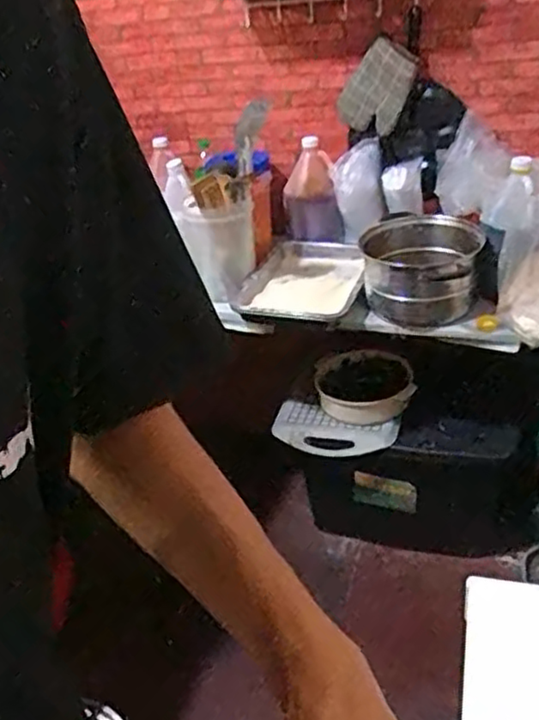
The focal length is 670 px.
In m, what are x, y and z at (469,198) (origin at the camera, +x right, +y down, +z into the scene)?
(0.443, -0.357, 1.469)

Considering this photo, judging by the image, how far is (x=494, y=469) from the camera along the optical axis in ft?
4.94

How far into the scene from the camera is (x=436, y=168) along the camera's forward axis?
1553 millimetres

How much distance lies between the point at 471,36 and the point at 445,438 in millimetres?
887

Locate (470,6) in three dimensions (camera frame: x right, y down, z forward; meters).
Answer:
(0.417, -0.731, 1.361)

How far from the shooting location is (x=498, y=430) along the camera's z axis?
4.928ft

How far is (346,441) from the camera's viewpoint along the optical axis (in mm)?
1569

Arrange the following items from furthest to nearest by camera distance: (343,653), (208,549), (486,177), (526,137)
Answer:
(526,137) → (486,177) → (208,549) → (343,653)

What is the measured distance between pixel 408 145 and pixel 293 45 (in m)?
0.36

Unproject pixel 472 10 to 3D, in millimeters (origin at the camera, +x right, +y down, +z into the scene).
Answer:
(422, -724, 1365)

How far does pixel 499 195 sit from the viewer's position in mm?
1362

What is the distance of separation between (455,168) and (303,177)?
35.9 cm

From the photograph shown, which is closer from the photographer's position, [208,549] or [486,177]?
[208,549]

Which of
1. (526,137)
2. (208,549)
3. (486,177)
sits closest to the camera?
(208,549)

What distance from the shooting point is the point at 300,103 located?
1594mm

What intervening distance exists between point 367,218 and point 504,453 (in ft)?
2.04

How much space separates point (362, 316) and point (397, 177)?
0.37 m

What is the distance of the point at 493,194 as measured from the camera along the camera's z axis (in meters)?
1.38

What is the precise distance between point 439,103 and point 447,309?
1.661 ft

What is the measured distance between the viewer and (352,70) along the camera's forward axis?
1.52 metres

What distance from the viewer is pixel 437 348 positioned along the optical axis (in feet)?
5.19

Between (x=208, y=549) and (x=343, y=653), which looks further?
(x=208, y=549)

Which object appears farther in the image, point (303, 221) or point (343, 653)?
point (303, 221)
